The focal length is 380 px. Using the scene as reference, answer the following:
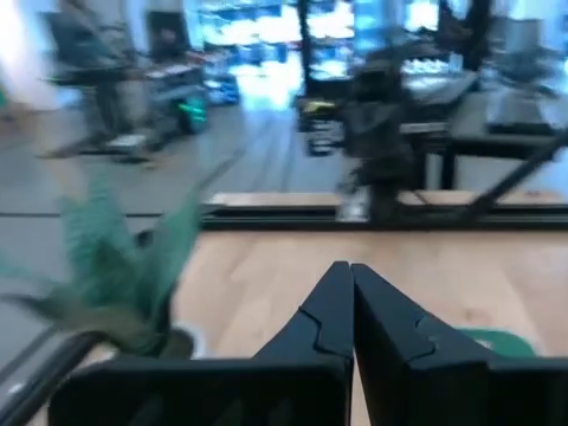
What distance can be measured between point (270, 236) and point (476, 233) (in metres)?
0.360

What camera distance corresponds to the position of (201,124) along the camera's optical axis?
5.113m

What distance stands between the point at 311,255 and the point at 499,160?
23.19 inches

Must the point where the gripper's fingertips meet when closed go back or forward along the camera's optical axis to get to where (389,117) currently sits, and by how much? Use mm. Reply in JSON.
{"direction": "forward", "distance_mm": 338}

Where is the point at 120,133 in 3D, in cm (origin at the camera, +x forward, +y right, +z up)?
(447.8, -182.5, 89.6)

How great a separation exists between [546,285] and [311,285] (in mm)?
323

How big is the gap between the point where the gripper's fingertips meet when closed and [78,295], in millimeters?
210

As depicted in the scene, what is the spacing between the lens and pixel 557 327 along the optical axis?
41.9cm

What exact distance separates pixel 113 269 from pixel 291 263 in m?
0.354

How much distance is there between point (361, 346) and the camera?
3.46 inches

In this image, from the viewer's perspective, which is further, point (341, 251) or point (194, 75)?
point (194, 75)

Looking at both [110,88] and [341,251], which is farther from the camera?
[110,88]

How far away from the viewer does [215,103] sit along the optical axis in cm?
503.6

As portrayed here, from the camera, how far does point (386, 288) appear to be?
0.282ft

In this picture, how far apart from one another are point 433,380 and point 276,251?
60.5 centimetres

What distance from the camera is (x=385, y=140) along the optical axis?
1.477 feet

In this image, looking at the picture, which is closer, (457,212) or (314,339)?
(314,339)

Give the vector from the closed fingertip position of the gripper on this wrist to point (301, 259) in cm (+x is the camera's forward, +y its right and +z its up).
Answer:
(51.2, 0.9, -5.5)

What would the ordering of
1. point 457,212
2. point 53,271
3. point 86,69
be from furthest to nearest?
point 86,69 → point 53,271 → point 457,212

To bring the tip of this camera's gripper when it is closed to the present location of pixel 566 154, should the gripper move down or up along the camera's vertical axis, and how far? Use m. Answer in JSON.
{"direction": "up", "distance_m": 0.155}

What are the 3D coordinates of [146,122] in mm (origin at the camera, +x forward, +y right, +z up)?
(4596, -1581, 1047)

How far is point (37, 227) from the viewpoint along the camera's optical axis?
287.0 centimetres

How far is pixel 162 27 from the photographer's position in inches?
176.65

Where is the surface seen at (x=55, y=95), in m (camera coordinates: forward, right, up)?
(4.746, -2.675, 1.384)

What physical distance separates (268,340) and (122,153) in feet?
14.045

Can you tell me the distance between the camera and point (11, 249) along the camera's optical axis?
8.613 ft

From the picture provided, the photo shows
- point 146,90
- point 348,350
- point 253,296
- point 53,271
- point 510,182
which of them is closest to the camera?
point 348,350
